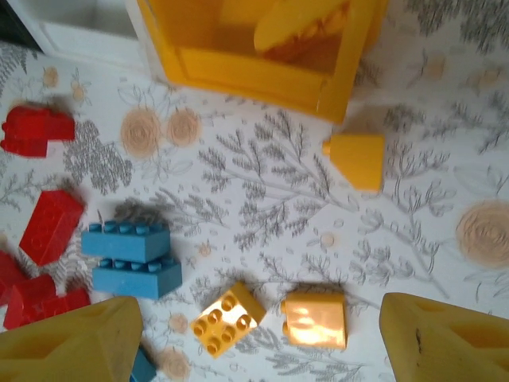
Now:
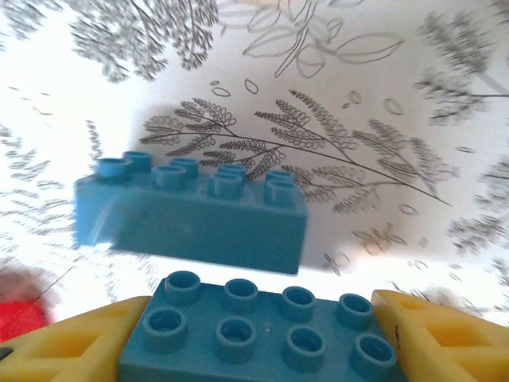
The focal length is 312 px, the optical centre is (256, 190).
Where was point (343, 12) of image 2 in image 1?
[170, 157]
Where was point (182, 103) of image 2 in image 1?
[125, 200]
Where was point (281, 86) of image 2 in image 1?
[156, 187]
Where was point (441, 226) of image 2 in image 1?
[229, 239]
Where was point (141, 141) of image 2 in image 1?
[114, 216]
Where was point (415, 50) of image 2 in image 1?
[198, 165]
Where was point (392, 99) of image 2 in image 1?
[194, 185]
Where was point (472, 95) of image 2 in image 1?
[223, 178]
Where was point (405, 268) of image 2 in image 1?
[220, 262]
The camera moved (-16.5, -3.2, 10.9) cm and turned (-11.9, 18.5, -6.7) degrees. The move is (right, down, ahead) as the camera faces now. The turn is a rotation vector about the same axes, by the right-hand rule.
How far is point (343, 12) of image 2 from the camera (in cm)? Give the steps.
Match in image 1: (170, 157)
Lens distortion: small
With the camera's turn undone = (170, 157) rotated by (11.9, -18.5, 6.7) degrees = (48, 58)
Parallax in x = 48 - 343 = -295 px
Pixels from centre = 48 - 256 = -208 px
Depth = (focal length · move right - pixels from centre · move ahead) / parallax = (312 · (-16.5) - (-208) · 10.9) / (-295) = (-5148 - (-2267.2)) / (-295) = -2880.8 / (-295) = 9.8 cm
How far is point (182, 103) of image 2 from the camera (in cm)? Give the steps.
Match in image 1: (125, 200)
Lens distortion: small
With the camera's turn undone = (125, 200) rotated by (11.9, -18.5, 6.7) degrees = (-19, 102)
Parallax in x = -19 - 182 = -201 px
Pixels from centre = -19 - 256 = -275 px
Depth = (focal length · move right - pixels from centre · move ahead) / parallax = (312 · (-16.5) - (-275) · 10.9) / (-201) = (-5148 - (-2997.5)) / (-201) = -2150.5 / (-201) = 10.7 cm
